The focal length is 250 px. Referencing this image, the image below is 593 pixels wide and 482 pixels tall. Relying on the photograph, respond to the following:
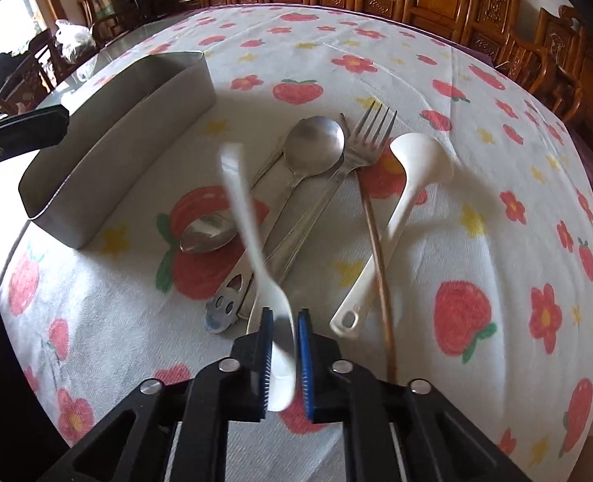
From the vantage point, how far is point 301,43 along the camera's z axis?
0.29 meters

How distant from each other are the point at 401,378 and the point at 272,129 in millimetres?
200

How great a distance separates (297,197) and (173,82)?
14.1 centimetres

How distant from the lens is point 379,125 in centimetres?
19.6

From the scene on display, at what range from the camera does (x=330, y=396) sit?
0.07 metres

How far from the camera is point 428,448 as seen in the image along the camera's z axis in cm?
4.0

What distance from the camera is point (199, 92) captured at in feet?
0.62

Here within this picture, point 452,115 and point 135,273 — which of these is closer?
point 135,273

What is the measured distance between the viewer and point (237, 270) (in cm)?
14.0

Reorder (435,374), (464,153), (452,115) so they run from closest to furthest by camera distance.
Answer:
(435,374) < (464,153) < (452,115)

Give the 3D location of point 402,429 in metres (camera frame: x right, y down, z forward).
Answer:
(0.033, 0.055, 0.056)

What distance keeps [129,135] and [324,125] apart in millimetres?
147

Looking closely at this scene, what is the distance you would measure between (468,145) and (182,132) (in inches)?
10.61

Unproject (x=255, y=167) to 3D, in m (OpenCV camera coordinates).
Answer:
(-0.030, -0.053, 0.178)

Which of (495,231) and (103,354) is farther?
(495,231)

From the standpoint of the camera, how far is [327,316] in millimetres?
132

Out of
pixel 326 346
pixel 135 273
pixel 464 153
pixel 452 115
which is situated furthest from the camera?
pixel 452 115

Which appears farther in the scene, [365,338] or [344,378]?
[365,338]

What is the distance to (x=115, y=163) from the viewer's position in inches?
5.85

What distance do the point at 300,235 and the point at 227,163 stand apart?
0.258ft

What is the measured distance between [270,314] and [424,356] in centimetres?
9.0

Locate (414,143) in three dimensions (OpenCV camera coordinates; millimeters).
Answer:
(85, -71, 159)

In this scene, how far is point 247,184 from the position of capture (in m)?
0.17
